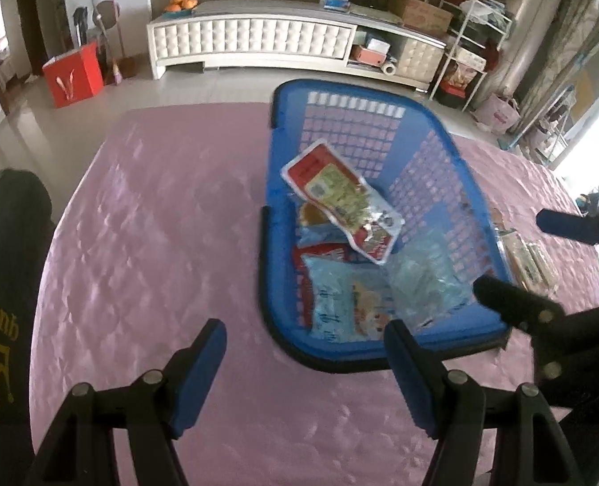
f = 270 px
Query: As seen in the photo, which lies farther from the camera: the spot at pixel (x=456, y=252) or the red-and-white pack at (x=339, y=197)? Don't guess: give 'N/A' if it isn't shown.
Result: The red-and-white pack at (x=339, y=197).
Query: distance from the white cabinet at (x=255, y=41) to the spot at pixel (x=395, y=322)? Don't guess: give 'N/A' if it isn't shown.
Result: Approx. 1552 mm.
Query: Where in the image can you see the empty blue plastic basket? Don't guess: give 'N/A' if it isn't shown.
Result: N/A
